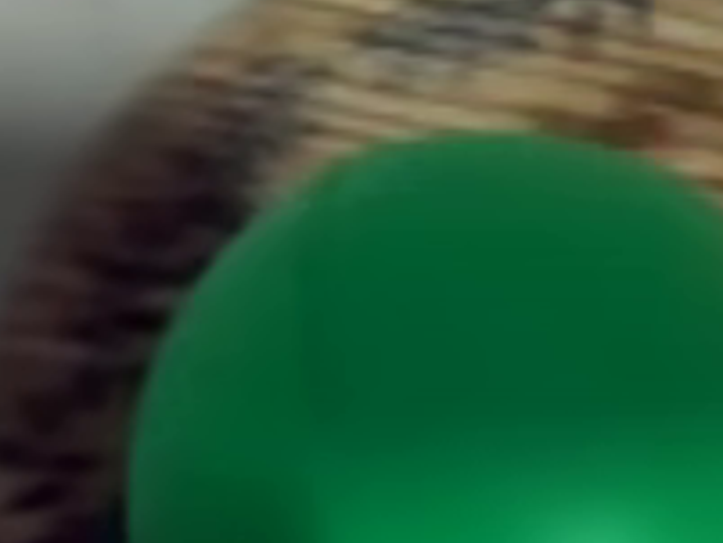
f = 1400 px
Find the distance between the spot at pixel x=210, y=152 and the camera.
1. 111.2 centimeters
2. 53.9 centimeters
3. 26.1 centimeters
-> 3. 26.1 centimeters
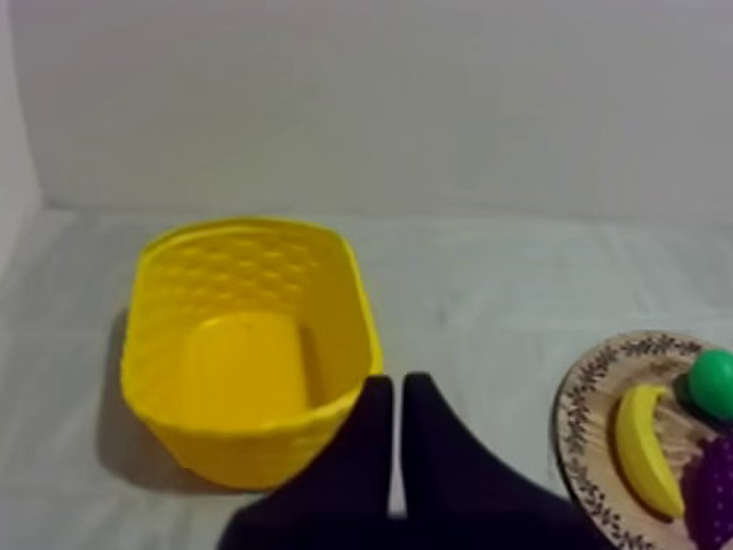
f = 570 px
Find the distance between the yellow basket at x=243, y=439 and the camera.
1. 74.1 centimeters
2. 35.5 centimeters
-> 2. 35.5 centimeters
